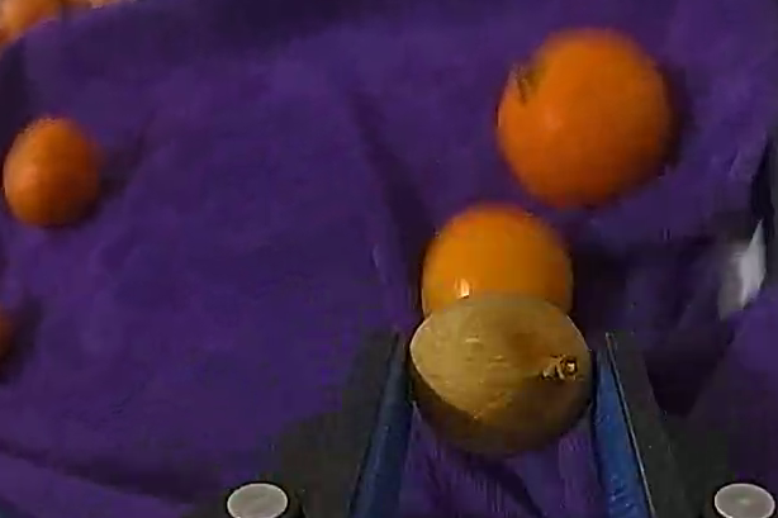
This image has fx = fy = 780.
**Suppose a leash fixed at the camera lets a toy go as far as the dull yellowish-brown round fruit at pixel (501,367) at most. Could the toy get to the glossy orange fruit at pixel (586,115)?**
no

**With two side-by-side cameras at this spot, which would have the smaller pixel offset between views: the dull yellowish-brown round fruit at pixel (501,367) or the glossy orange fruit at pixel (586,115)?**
the glossy orange fruit

